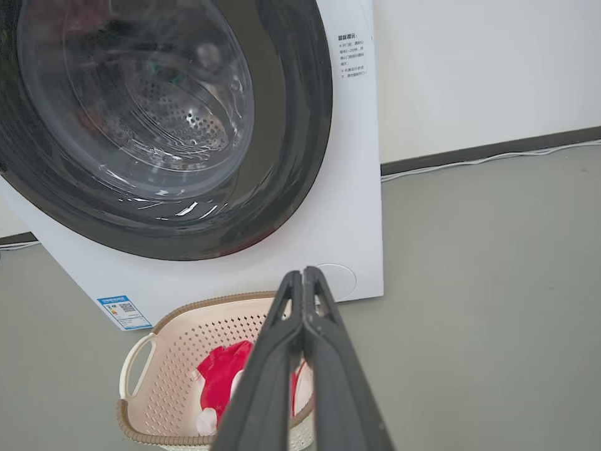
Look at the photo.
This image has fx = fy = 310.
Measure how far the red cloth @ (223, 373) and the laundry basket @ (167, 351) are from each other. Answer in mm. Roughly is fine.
Straight line: 126 mm.
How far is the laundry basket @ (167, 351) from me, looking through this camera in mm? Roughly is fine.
563 mm or so.
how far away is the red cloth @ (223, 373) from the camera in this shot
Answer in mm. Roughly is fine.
520 mm or so.
